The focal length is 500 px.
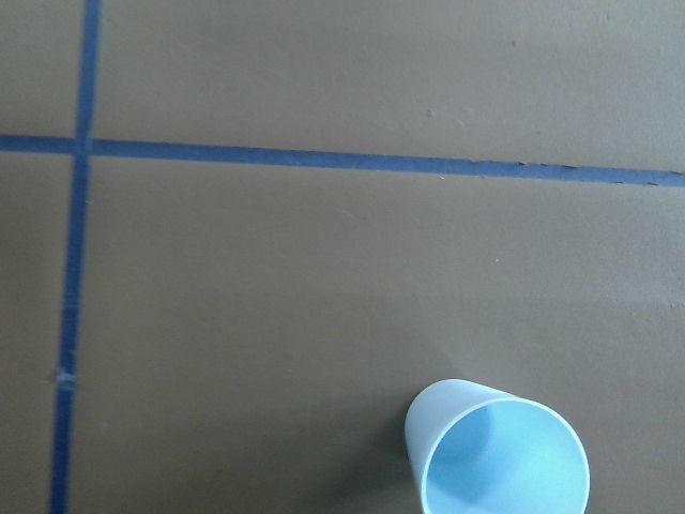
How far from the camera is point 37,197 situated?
0.942 ft

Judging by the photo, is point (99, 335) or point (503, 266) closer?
point (99, 335)

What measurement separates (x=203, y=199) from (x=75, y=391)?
13.2 centimetres

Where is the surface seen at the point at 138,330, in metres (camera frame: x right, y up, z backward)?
(-0.119, -0.041, -0.290)

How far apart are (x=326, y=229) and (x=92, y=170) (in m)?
0.14

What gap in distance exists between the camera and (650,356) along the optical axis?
318 millimetres

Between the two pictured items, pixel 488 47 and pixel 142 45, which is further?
pixel 488 47

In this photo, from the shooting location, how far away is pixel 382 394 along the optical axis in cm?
30.1

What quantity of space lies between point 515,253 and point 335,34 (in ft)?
0.58

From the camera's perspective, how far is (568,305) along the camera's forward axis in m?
0.31

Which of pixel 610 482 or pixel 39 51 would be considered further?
pixel 610 482

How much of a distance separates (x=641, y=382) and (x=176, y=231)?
305 millimetres

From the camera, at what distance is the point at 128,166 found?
0.960 ft

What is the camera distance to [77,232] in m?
0.29

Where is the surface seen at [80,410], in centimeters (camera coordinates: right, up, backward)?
(-15.0, -8.6, -28.5)

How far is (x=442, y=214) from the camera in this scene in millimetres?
309

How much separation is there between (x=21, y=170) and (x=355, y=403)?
238mm

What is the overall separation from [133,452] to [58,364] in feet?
0.22

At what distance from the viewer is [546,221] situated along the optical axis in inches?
12.42

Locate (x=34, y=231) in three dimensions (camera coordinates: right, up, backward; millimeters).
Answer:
(-177, 16, -286)

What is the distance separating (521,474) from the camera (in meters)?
0.28
